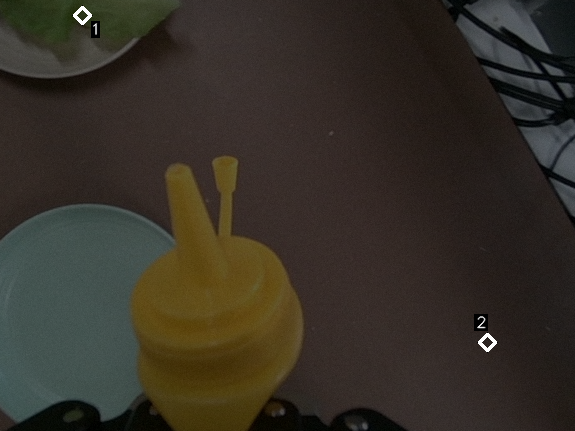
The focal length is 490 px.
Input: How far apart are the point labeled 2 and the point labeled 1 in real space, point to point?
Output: 456 millimeters
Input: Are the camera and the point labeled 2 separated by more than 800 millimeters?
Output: no
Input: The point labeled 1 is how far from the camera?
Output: 379 millimeters
